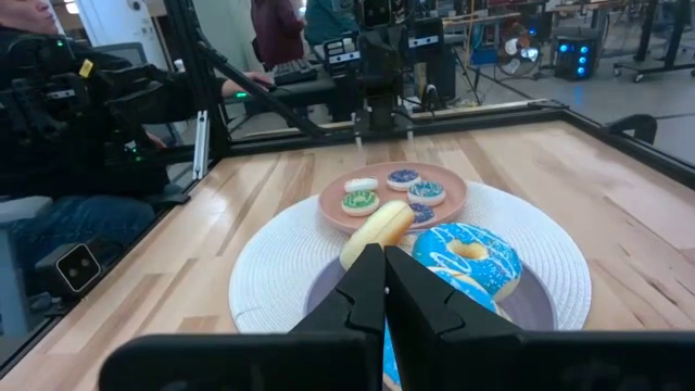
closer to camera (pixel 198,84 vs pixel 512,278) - pixel 512,278
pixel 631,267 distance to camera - 13 inches
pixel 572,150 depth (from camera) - 23 inches
